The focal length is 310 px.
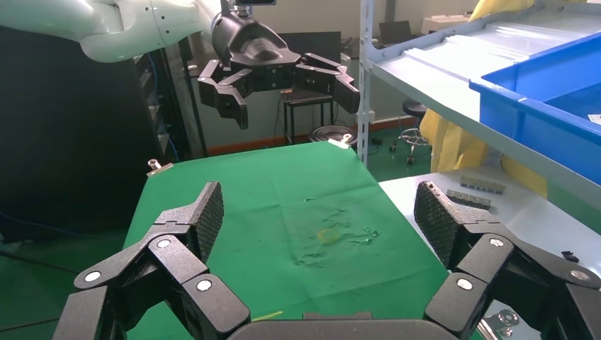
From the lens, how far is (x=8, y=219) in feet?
5.811

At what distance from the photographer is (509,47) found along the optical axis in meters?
0.587

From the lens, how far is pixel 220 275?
55.5 cm

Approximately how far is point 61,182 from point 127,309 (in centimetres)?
210.2

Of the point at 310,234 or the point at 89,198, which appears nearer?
the point at 310,234

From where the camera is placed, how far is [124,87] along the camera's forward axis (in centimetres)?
158.6

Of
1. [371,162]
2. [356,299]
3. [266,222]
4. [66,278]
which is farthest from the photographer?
[371,162]

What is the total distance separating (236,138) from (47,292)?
5.256ft

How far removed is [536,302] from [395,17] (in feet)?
9.636

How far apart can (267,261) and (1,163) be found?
6.090 feet

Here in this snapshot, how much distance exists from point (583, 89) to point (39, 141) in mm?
2130

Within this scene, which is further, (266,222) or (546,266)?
(266,222)

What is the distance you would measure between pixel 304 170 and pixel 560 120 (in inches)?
23.43

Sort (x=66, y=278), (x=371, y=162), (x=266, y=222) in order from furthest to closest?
(x=371, y=162) > (x=66, y=278) > (x=266, y=222)

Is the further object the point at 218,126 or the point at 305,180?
the point at 218,126

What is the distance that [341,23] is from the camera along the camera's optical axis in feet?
8.023

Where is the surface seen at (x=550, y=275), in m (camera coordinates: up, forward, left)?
(-0.030, 0.088, -0.071)

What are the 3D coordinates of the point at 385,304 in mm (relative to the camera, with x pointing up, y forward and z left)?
(-210, 491, -133)

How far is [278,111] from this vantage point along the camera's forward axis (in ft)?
8.661

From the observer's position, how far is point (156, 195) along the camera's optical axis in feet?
2.534

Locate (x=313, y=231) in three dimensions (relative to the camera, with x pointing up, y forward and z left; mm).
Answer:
(-119, 636, -23)

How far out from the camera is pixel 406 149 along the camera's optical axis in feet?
8.844

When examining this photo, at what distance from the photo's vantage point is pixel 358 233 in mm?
626
